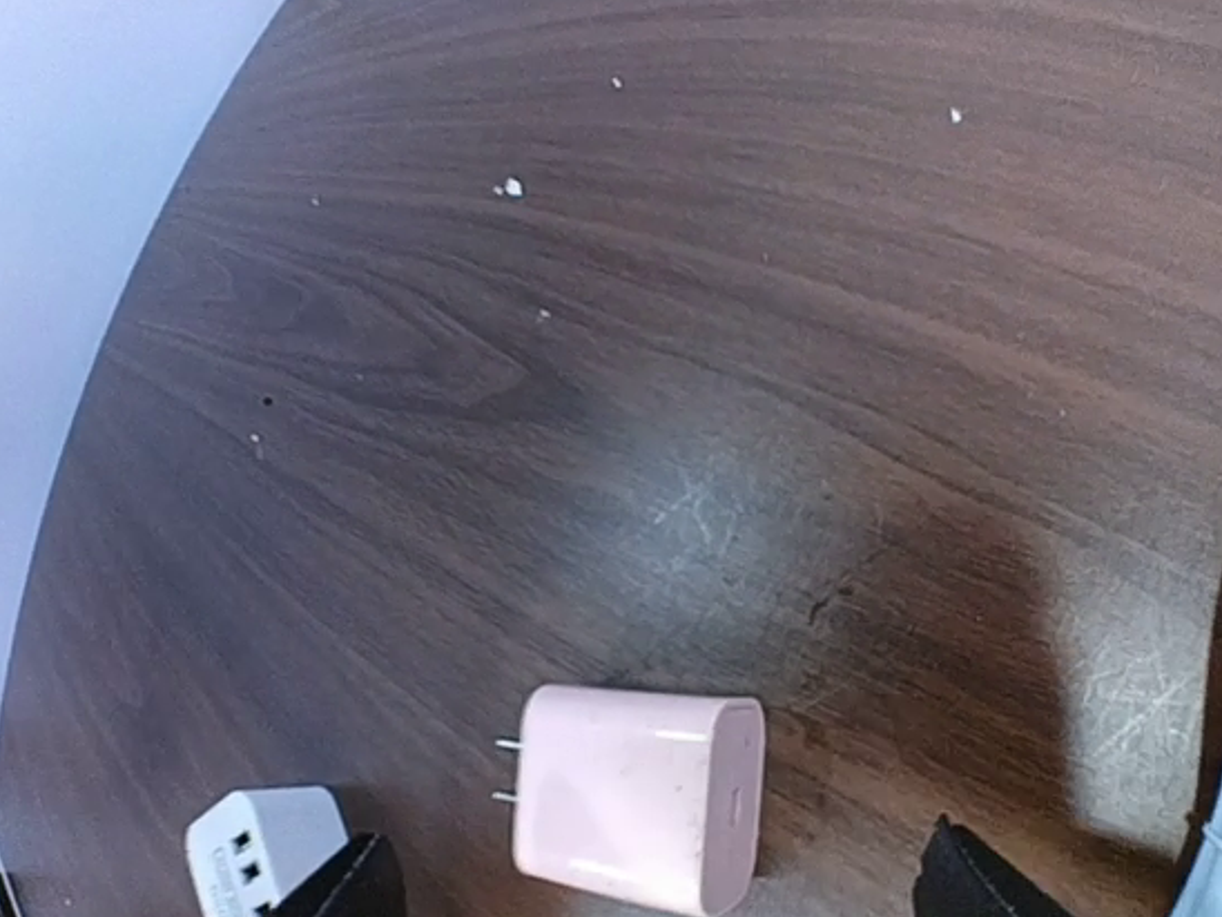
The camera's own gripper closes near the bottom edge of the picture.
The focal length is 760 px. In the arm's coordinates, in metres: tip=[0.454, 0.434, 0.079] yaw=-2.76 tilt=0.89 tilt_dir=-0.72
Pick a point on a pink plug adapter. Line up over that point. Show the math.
Pink plug adapter: pixel (634, 797)
Spot straight below the gripper: (800, 830)
Gap right in the picture ≈ -0.022 m
Gap up in the picture ≈ 0.009 m
Picture right, in the arm's axes = (cos(yaw), sin(yaw)) = (cos(-2.76), sin(-2.76)) = (-0.928, -0.372)
Picture up, in the arm's axes = (-sin(yaw), cos(yaw)) = (0.372, -0.928)
Move = gap right × picture right + gap up × picture up = -0.022 × (-0.928, -0.372) + 0.009 × (0.372, -0.928) = (0.024, 0.000) m
Target = tip + move = (0.454, 0.434) + (0.024, 0.000) = (0.478, 0.434) m
Distance to move = √(0.024² + 0.000²) = 0.024 m
Already lined up (within 0.02 m)? 0.024 ≥ 0.02, so no
